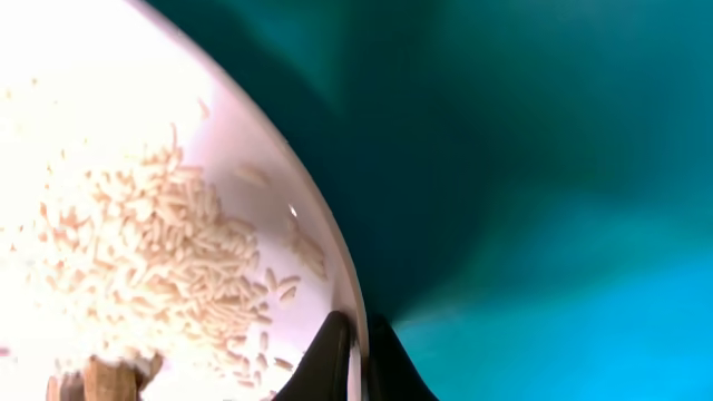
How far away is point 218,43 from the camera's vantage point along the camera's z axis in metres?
0.072

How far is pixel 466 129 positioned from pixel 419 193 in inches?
0.65

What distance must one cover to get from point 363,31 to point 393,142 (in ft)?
0.072

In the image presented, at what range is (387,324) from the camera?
3.29 inches

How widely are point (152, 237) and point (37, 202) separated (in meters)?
0.026

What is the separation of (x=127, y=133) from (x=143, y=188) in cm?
1.2

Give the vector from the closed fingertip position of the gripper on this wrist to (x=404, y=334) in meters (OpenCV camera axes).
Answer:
(0.014, 0.003, 0.003)

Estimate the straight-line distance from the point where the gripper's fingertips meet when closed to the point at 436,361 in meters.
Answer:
0.026

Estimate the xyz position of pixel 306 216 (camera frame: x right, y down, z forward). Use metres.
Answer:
(-0.012, 0.004, 0.084)

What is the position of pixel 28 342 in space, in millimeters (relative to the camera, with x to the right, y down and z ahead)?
(-89, 38, 97)

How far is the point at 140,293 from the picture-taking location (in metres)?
0.091

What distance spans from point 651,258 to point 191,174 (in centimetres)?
10.4

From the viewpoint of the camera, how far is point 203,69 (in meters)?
0.073

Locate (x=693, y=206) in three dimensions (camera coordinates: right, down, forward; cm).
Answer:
(6.8, 0.1, 7.3)

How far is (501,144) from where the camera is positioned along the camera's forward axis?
0.072 meters

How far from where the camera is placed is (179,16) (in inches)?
2.79

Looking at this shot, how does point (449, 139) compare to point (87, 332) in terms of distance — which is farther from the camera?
point (87, 332)

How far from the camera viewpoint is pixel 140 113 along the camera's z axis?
0.249 ft

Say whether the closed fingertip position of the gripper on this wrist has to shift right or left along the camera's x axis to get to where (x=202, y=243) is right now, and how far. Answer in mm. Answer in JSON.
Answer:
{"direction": "left", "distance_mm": 36}

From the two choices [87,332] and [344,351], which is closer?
[344,351]

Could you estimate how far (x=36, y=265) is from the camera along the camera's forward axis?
87 mm

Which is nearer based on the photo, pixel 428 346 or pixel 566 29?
pixel 566 29

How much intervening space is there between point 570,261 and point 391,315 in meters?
0.045

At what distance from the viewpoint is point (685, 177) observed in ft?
0.231
